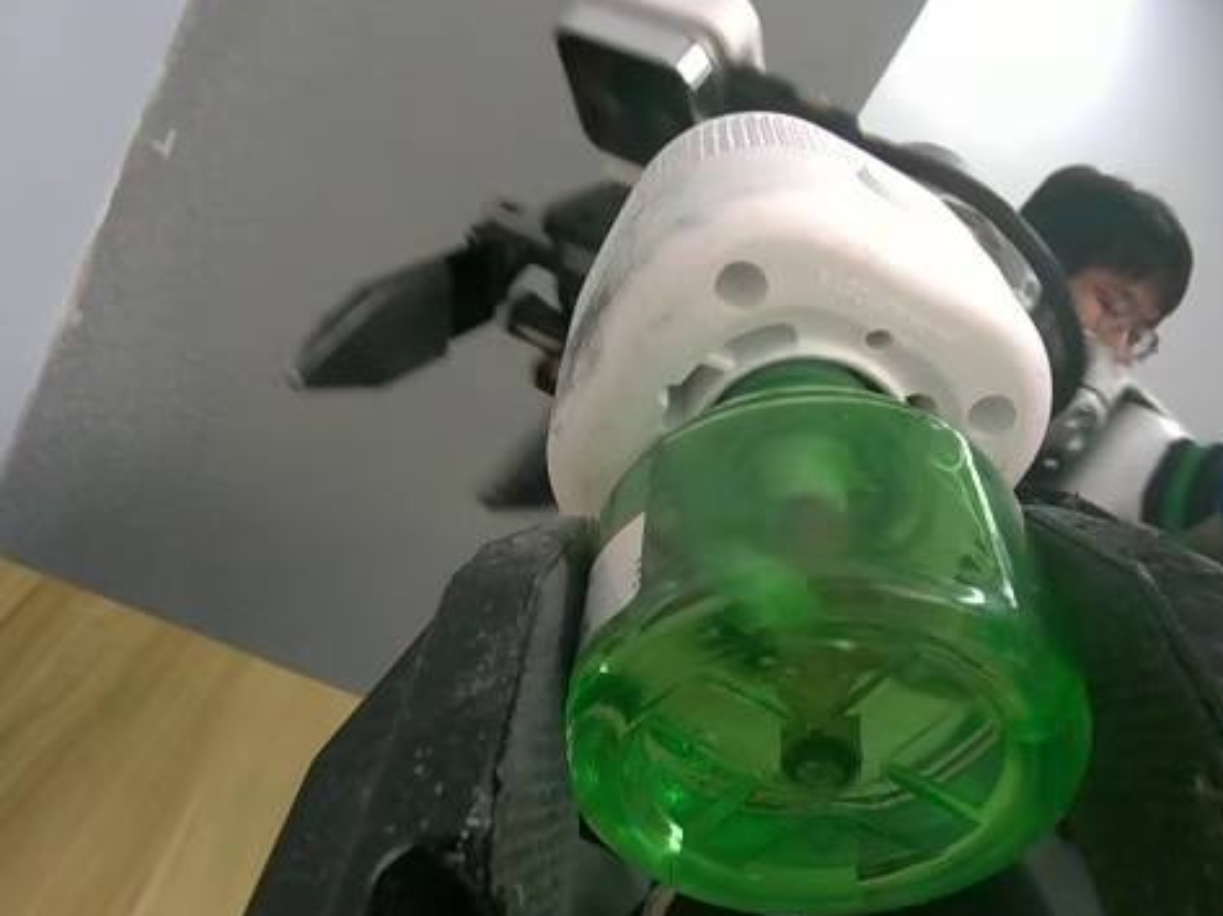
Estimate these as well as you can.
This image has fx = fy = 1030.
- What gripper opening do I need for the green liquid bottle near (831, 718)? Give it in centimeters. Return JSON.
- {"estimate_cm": 3.9}
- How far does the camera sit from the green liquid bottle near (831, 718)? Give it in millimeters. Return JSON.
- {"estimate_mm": 81}
